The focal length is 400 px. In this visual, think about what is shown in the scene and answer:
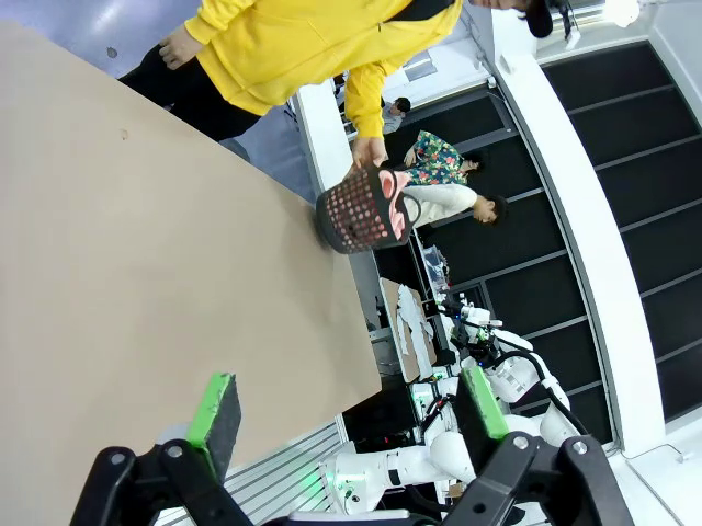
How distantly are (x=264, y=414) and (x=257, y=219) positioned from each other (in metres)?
0.402

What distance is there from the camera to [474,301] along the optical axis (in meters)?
4.576

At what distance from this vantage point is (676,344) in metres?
3.377

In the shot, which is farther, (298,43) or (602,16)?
(602,16)

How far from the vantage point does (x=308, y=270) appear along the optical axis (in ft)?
3.274

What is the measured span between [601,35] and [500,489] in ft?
18.167

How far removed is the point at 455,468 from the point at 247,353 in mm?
633

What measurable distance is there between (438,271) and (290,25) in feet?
12.544

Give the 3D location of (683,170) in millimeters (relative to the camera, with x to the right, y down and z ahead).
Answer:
(3961, -1178, 3434)

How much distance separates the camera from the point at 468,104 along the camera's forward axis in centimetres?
468.9

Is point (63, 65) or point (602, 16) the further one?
point (602, 16)

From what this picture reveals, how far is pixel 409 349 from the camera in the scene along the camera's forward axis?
2.268 meters

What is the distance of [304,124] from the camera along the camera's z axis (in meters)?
1.418

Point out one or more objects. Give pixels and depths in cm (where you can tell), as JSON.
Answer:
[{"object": "basket", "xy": [353, 215], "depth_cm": 104.5}, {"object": "towel", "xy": [393, 203]}]

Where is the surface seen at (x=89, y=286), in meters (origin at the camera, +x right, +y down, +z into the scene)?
(-0.296, 0.019, 0.384)

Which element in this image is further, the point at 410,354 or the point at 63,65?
the point at 410,354

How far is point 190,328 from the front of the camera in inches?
20.96

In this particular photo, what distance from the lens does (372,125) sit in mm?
1116
